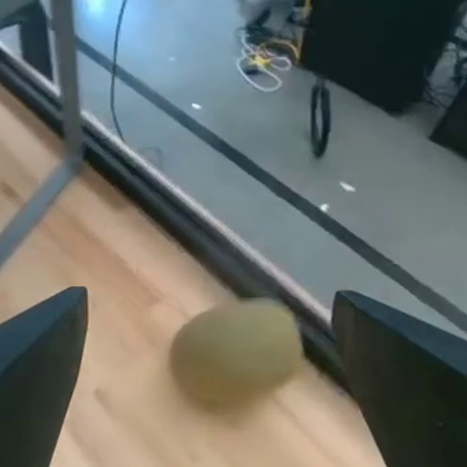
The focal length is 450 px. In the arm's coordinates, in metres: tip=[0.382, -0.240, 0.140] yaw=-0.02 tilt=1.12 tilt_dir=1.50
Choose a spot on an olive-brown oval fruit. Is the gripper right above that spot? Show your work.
Olive-brown oval fruit: pixel (238, 350)
Going straight down, the gripper lands: below the image
Error right in the image ≈ 0.032 m
Error up in the image ≈ 0.052 m
Image right, in the arm's axes = (cos(yaw), sin(yaw)) = (cos(-0.02), sin(-0.02)) = (1.000, -0.020)
Image up, in the arm's axes = (-sin(yaw), cos(yaw)) = (0.020, 1.000)
Move = error right · image right + error up · image up = 0.032 · (1.000, -0.020) + 0.052 · (0.020, 1.000) = (0.033, 0.051) m
New position = tip + move = (0.382, -0.240) + (0.033, 0.051) = (0.415, -0.189) m
Distance to move = √(0.033² + 0.051²) = 0.061 m
Lined up (within 0.02 m)? 0.061 ≥ 0.02, so no
